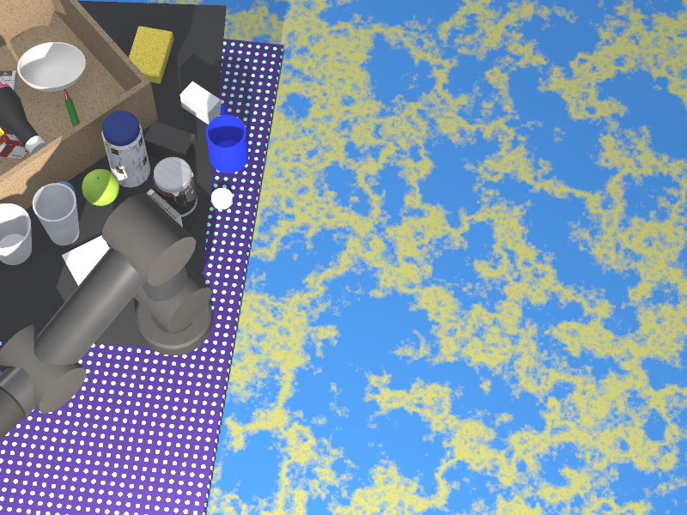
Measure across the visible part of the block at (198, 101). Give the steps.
Actual size ~ 7.2 cm
Endpoints: (183, 91), (218, 115)
Size in pixels = sqrt((218 - 183)**2 + (115 - 91)**2) = 42 px
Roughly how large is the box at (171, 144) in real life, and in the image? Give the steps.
Actual size ~ 8.7 cm
Endpoints: (146, 135), (195, 153)
Size in pixels = sqrt((195 - 146)**2 + (153 - 135)**2) = 52 px
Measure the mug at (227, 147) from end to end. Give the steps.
Actual size ~ 11.4 cm
Endpoints: (223, 105), (230, 173)
Size in pixels = sqrt((230 - 223)**2 + (173 - 105)**2) = 68 px
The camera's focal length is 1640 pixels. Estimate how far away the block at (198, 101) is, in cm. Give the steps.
Depth = focal length * actual size / size in pixels = 1640 * 7.2 / 42 = 281.1 cm
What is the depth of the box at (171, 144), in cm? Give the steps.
Depth = focal length * actual size / size in pixels = 1640 * 8.7 / 52 = 274.4 cm
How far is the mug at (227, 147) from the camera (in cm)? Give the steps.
Depth = focal length * actual size / size in pixels = 1640 * 11.4 / 68 = 274.9 cm
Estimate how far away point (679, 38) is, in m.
3.658
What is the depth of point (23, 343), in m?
2.410
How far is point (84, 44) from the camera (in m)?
2.844
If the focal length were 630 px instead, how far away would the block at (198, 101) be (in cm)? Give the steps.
Depth = focal length * actual size / size in pixels = 630 * 7.2 / 42 = 108.0 cm
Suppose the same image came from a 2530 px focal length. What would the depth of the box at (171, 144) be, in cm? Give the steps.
Depth = focal length * actual size / size in pixels = 2530 * 8.7 / 52 = 423.3 cm
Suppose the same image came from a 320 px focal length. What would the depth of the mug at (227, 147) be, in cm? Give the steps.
Depth = focal length * actual size / size in pixels = 320 * 11.4 / 68 = 53.6 cm
